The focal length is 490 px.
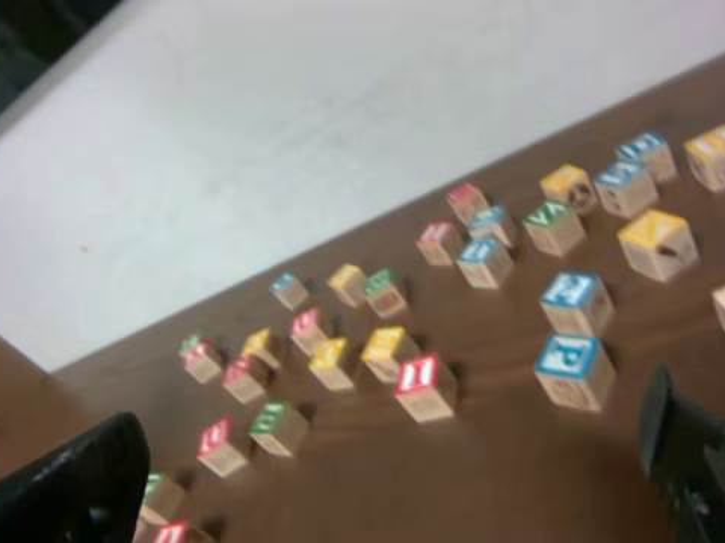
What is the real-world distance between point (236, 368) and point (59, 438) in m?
0.388

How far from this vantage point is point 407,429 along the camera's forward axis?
1.117 ft

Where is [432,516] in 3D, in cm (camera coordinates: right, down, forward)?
(4.1, 14.1, 27.9)

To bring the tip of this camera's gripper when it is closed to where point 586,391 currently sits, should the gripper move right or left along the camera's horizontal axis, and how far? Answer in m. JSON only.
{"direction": "right", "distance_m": 0.117}

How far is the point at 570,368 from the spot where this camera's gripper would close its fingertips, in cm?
20.2

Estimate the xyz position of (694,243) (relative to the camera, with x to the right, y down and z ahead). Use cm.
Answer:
(21.2, -1.8, 30.0)

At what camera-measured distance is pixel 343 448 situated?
1.187 ft

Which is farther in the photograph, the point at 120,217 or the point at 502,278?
the point at 120,217

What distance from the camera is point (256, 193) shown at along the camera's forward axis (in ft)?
2.195

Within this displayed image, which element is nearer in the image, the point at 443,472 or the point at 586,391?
the point at 586,391

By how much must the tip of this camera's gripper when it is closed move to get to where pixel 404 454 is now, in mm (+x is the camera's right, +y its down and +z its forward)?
(24, 88, 231)

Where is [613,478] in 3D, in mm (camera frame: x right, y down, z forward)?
(125, 103, 236)

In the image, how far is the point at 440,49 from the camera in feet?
1.709

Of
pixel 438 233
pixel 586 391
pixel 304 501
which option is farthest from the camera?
pixel 438 233

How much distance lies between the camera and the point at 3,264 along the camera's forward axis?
0.846m

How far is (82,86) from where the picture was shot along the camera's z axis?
2.076 ft

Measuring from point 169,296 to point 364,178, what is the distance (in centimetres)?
40.0

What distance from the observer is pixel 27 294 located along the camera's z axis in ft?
2.874

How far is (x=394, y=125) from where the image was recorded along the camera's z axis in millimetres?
578

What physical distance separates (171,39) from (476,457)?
558mm

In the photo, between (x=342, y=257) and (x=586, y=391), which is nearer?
(x=586, y=391)

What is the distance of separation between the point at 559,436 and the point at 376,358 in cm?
14.4

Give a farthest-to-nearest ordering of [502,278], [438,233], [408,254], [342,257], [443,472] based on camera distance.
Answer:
[342,257] → [408,254] → [438,233] → [502,278] → [443,472]

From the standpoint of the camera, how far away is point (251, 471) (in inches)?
15.88

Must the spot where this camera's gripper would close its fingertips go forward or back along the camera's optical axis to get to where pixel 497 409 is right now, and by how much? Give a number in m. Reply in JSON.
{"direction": "forward", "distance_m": 0.213}

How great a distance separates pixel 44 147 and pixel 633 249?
746 millimetres

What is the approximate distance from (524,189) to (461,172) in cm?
11.7
